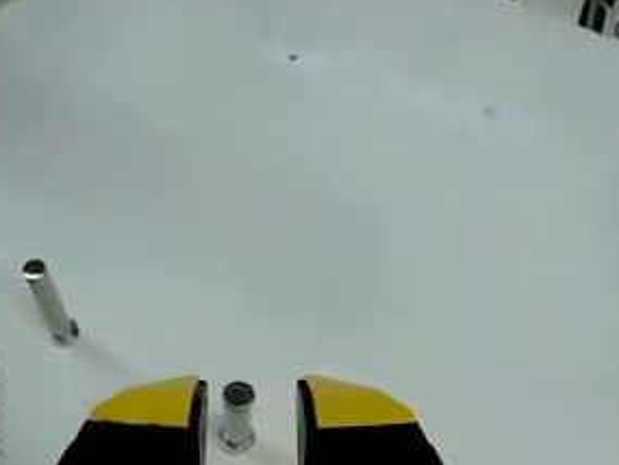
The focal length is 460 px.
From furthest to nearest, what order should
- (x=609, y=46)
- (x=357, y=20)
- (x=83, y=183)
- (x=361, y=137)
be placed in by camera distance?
(x=609, y=46)
(x=357, y=20)
(x=361, y=137)
(x=83, y=183)

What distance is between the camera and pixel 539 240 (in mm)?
322

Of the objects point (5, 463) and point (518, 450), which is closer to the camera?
point (5, 463)

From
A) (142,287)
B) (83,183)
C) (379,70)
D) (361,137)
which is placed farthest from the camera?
(379,70)

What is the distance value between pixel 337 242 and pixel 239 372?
0.11 meters

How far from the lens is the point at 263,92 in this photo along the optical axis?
0.42m

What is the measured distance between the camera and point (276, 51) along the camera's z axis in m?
0.49

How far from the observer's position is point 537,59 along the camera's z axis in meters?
0.60

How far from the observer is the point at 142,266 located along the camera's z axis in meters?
0.26

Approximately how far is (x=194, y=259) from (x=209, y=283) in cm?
2.1

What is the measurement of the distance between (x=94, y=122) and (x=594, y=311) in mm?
420

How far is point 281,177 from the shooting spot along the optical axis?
0.34m

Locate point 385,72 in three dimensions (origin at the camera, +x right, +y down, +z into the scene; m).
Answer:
(0.087, -0.172, 0.480)

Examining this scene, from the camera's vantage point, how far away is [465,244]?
12.21 inches

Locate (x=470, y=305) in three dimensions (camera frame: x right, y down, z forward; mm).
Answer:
(101, 46, 274)

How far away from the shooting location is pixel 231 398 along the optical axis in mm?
157

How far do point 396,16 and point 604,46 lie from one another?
0.51m

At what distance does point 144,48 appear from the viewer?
46.1 cm

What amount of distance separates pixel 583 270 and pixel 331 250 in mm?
196

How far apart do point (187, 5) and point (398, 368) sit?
555mm

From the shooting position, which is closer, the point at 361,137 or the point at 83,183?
the point at 83,183

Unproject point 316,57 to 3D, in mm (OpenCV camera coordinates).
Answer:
(11, -193, 486)
